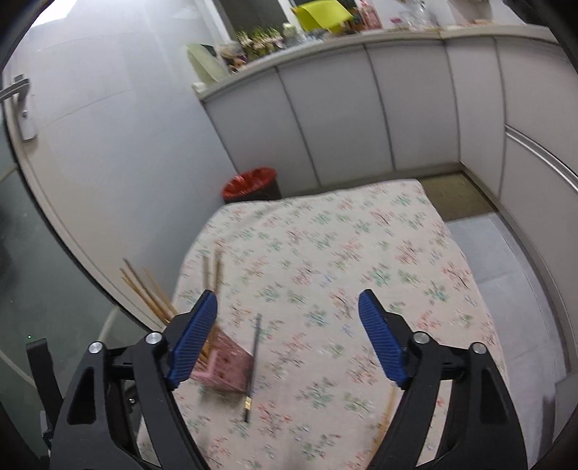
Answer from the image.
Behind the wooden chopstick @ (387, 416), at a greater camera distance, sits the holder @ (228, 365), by 2.9 inches.
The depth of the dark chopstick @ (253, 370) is 11.9 inches.
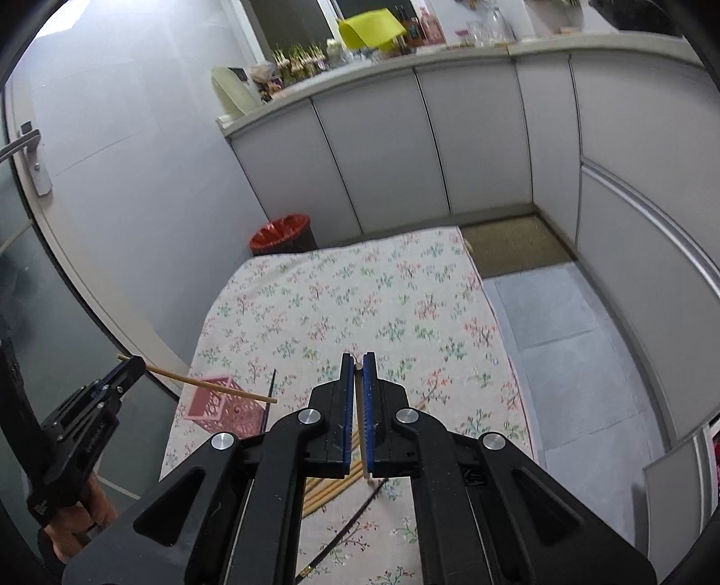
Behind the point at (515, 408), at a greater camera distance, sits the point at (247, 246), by 30.0 inches.
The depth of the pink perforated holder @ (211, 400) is 14.6 inches.
